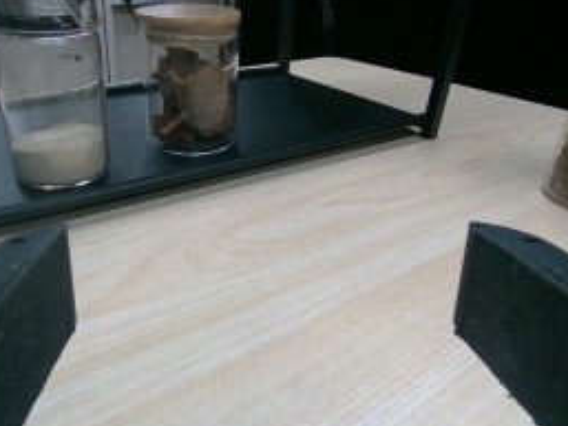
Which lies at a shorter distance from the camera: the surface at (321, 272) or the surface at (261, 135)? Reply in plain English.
That would be the surface at (321, 272).
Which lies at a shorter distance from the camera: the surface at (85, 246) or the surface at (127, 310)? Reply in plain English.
That would be the surface at (127, 310).
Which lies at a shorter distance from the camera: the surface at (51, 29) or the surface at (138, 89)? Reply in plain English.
That would be the surface at (51, 29).
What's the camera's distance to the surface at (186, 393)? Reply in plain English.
16.0 centimeters.
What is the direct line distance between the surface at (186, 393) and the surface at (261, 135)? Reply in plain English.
I get 23.7 centimeters.
